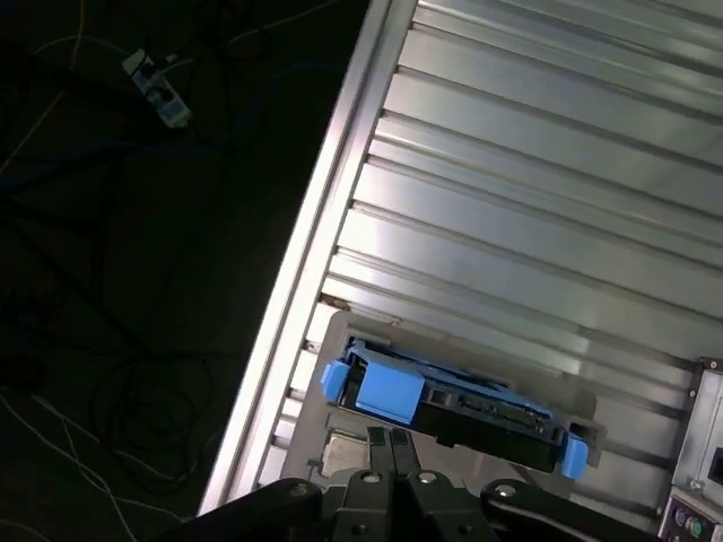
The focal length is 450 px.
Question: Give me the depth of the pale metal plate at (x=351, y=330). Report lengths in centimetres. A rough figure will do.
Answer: 35

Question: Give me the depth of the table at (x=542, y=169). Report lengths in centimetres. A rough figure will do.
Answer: 36

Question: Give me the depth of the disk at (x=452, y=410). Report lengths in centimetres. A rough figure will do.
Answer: 20

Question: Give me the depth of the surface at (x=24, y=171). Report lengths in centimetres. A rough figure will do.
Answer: 119

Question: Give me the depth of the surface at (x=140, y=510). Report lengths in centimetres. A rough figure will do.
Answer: 116

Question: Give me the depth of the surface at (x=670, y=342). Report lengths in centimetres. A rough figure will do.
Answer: 35

